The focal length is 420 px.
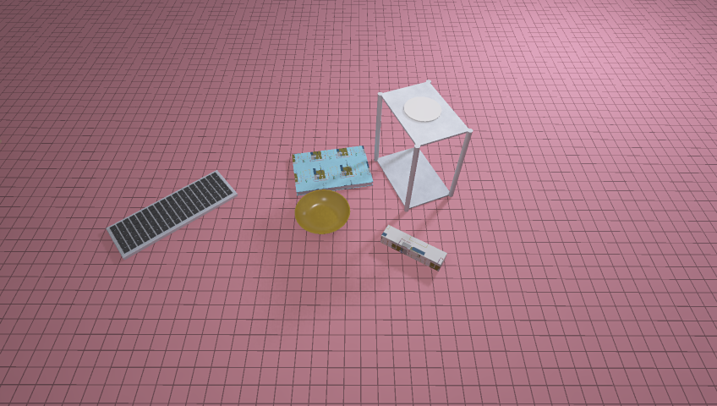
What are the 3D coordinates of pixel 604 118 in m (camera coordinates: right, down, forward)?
(0.915, -0.312, 1.541)

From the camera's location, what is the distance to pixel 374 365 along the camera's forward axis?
3.235 ft

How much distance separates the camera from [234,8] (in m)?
2.009

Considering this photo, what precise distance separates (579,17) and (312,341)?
6.427ft

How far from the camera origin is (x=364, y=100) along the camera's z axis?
1.592 meters

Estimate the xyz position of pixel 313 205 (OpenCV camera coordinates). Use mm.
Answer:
(-138, 6, 1269)

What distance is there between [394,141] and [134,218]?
860mm

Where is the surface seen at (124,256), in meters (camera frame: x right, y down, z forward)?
(-0.645, 0.148, 1.145)

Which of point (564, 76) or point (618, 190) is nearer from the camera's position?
point (618, 190)

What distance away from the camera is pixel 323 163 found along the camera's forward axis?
1.361 m

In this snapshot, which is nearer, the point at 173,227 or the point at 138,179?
the point at 173,227

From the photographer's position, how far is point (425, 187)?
4.328ft

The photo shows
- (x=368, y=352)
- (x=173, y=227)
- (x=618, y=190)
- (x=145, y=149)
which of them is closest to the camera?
(x=368, y=352)

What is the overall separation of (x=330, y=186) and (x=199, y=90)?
72.9 cm

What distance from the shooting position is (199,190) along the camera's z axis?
129.0 centimetres

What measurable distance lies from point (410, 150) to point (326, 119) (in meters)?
0.336

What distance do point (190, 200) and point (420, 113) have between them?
2.407 feet

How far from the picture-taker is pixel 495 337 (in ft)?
3.381

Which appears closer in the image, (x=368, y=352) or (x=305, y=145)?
(x=368, y=352)

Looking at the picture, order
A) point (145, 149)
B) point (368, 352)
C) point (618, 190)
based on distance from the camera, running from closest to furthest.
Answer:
point (368, 352), point (618, 190), point (145, 149)

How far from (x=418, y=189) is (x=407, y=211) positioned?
9.7 centimetres

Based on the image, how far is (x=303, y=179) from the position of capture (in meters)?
1.317

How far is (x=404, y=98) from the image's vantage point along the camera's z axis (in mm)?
1172
